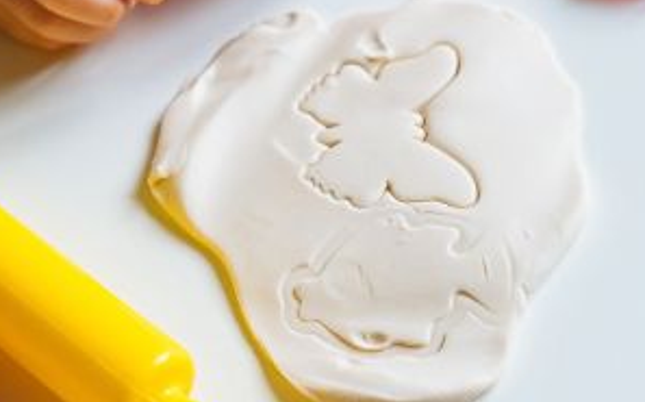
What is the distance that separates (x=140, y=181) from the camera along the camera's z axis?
2.09ft

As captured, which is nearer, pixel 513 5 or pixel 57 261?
pixel 57 261

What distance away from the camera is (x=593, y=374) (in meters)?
0.56

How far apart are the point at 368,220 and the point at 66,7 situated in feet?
0.55

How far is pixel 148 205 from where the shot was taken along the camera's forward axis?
629 mm

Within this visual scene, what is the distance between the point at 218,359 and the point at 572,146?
0.54 feet

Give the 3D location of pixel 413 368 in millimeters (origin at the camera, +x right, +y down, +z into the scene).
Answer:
(32, 59, 559)

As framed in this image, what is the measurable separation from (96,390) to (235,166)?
13 centimetres

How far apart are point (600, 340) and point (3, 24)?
30 cm

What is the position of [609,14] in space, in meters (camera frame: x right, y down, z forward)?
(0.12, -0.08, 0.68)

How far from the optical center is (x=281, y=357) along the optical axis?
571 mm

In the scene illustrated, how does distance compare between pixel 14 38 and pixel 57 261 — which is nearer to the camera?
pixel 57 261

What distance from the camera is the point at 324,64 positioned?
2.18ft

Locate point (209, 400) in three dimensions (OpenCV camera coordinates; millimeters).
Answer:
(-41, 72, 567)

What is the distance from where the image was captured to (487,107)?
2.09 feet

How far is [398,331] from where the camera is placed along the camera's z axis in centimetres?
57

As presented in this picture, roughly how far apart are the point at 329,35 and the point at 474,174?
103 mm

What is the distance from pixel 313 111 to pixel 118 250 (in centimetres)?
10

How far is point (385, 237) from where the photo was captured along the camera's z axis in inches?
23.5

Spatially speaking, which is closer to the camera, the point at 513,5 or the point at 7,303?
the point at 7,303

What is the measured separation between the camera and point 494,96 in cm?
64
